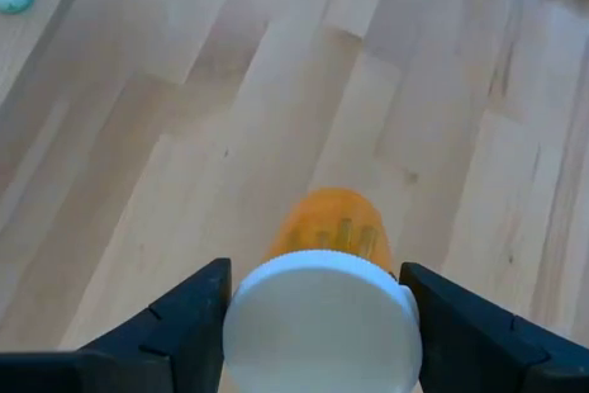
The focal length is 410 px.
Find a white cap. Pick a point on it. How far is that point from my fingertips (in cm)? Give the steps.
Where the fingertips would meet: pixel (321, 283), depth ≈ 11.0 cm
White cap: pixel (321, 339), depth ≈ 8.9 cm
Forward = object depth - fingertip depth = 8.9 - 11.0 = -2.1 cm
Right of the fingertips ≈ -0.2 cm
Down from the fingertips ≈ 0.9 cm
Distance = √(forward² + right² + down²) = √((-2.1)² + (-0.2)² + 0.9²) = 2.3 cm
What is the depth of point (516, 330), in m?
0.069
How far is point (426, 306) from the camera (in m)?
0.090
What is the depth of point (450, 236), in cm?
39.3
